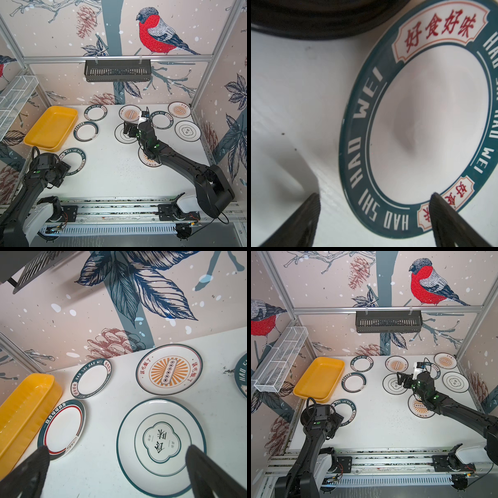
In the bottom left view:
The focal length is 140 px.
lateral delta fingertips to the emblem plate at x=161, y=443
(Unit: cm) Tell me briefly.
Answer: The TCP must translate sideways to align with the emblem plate at x=161, y=443, by 9.4cm right.
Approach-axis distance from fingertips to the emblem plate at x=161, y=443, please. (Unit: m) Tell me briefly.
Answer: To be level with the emblem plate at x=161, y=443, the gripper must still advance 0.135m.
